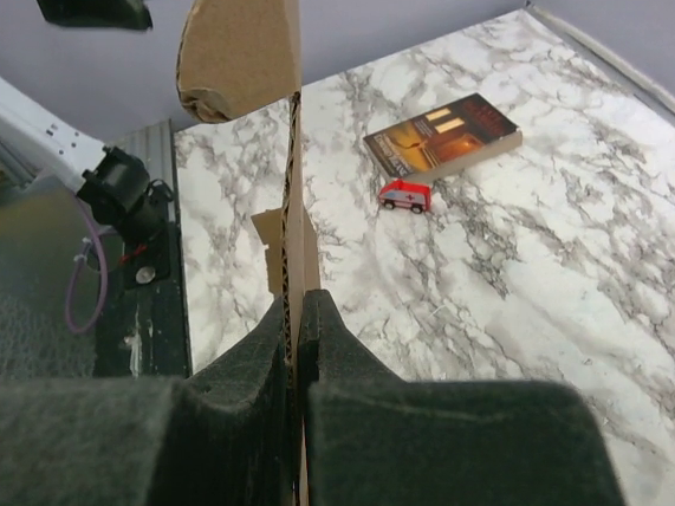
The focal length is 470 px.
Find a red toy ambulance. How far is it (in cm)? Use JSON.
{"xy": [400, 193], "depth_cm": 61.9}
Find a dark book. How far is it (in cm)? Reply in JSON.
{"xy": [466, 131], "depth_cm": 67.7}
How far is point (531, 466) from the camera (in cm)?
3.1
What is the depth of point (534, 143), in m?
0.66
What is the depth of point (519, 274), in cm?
54.1
